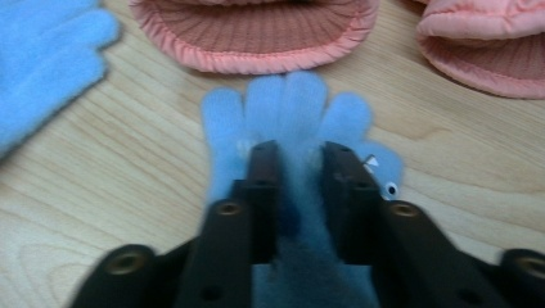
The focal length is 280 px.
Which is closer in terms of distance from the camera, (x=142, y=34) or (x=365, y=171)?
(x=365, y=171)

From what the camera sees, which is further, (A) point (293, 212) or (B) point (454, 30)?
(B) point (454, 30)

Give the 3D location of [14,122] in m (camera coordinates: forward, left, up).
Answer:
(0.117, 0.108, 0.013)

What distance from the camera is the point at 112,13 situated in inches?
6.12

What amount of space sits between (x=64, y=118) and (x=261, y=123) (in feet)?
0.305

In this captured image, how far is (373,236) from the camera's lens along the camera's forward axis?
0.236ft

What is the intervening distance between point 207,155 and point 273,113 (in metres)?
0.032

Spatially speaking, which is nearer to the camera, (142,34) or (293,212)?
(293,212)

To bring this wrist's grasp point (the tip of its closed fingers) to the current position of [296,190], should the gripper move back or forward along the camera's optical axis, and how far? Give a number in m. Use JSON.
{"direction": "back", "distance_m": 0.019}

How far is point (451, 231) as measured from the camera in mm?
108

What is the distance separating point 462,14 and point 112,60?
0.522 ft

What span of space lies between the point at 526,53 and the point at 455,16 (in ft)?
0.154

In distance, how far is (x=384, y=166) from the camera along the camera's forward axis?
0.100 metres

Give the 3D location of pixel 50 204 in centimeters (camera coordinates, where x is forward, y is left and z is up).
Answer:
(10.9, 8.7, -2.0)

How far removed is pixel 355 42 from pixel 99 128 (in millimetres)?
121

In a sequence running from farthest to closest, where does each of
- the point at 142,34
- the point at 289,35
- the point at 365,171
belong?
the point at 142,34 → the point at 289,35 → the point at 365,171

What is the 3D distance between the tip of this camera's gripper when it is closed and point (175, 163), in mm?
50

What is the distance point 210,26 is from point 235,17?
1.1 centimetres

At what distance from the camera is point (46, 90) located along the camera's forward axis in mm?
124

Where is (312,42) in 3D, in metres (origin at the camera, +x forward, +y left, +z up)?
(0.126, -0.018, 0.050)

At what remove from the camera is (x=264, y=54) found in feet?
0.412

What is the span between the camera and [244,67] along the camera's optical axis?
0.415 feet

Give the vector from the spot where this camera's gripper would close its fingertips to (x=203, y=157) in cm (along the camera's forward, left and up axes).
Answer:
(0.3, 3.7, 0.5)

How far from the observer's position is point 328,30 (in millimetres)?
124

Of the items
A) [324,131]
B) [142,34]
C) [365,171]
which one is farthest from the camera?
[142,34]

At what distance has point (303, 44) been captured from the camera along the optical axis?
12.6 centimetres

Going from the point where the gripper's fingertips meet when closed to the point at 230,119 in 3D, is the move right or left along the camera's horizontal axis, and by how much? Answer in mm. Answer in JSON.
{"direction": "left", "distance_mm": 25}
